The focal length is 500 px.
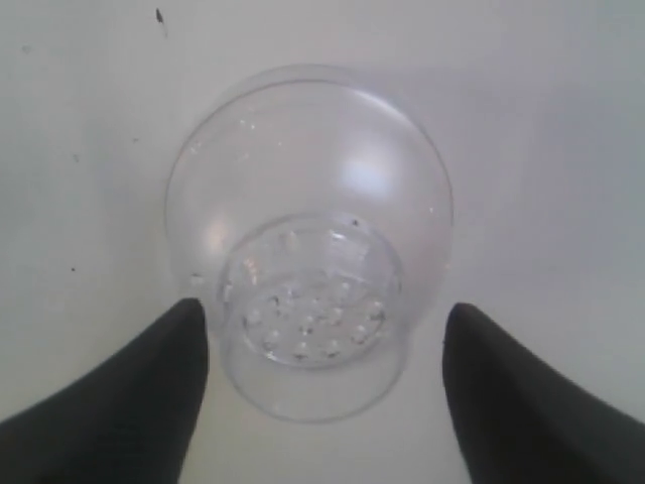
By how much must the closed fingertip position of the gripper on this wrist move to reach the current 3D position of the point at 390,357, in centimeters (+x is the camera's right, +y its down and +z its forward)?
(2.6, 2.0, 7.5)

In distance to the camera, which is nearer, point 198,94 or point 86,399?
point 86,399

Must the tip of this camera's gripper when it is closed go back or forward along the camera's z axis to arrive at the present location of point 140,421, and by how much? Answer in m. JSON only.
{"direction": "back", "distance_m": 0.040}

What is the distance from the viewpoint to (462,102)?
15.9 cm

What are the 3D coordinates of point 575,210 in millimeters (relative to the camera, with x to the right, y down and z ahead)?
(90, -3, 177)

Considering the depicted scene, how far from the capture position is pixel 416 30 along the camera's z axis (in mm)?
149

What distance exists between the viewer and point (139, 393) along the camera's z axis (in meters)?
0.080

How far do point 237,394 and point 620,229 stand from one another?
0.158m

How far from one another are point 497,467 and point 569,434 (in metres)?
0.026

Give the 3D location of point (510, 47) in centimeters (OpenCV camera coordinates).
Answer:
(5.8, -5.3, 15.3)

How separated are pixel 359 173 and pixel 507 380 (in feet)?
0.297

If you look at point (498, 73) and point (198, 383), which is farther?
point (498, 73)

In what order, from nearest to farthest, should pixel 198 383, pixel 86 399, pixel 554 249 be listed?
pixel 86 399
pixel 198 383
pixel 554 249

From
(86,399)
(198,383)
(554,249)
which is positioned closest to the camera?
(86,399)

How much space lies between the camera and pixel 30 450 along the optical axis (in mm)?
61

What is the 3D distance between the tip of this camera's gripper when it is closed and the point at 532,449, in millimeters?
53

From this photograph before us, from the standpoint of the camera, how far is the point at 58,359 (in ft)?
0.620

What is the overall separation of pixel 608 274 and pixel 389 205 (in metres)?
0.090

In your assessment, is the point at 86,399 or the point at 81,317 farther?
the point at 81,317

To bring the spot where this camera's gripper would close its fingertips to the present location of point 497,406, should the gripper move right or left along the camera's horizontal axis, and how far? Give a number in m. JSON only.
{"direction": "right", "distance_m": 0.030}

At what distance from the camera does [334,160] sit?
16.1cm

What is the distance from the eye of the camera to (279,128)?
0.516 feet

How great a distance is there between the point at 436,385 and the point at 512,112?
11.3cm

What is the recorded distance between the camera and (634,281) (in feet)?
0.623

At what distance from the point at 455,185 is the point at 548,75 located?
0.044 meters

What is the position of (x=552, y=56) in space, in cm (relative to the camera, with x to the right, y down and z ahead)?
(7.2, -5.0, 15.5)

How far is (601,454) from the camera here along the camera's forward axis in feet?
0.207
